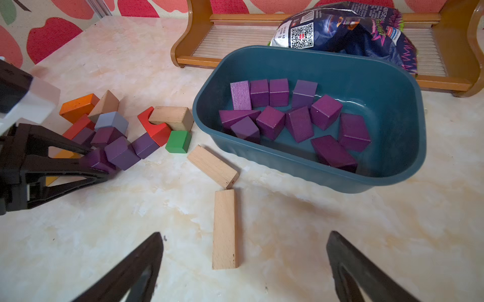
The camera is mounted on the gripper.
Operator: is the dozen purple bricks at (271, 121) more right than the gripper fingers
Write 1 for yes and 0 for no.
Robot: 1
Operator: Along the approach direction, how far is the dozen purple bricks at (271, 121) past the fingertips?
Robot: 156 millimetres
